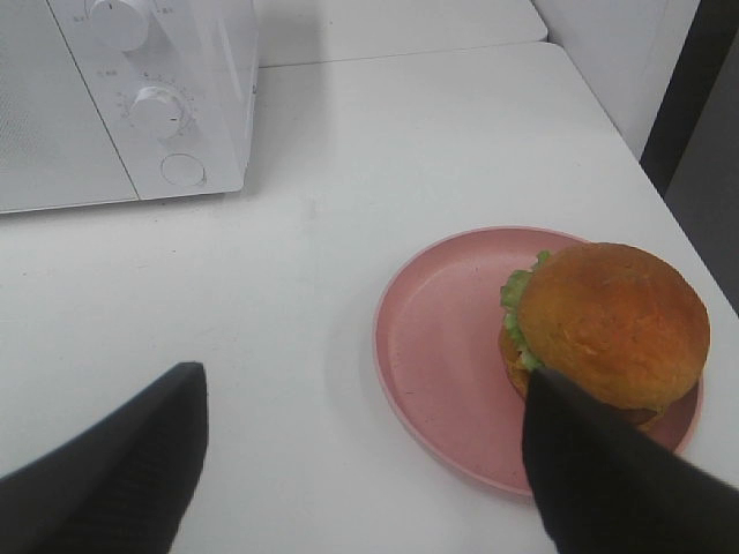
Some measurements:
Q1. Between the round button seen at (x=183, y=170) and the glossy round pink plate seen at (x=447, y=387), how far is it?
A: 5.6 inches
B: 11.3 inches
C: 45.0 inches
D: 22.5 inches
A1. B

Q2. the round button seen at (x=183, y=170) how wide
A: 1.4 inches
B: 0.5 inches
C: 2.2 inches
D: 0.8 inches
A2. A

Q3. I'm trying to tell which is farther from the camera, the burger or the glossy round pink plate.
A: the burger
B: the glossy round pink plate
A3. B

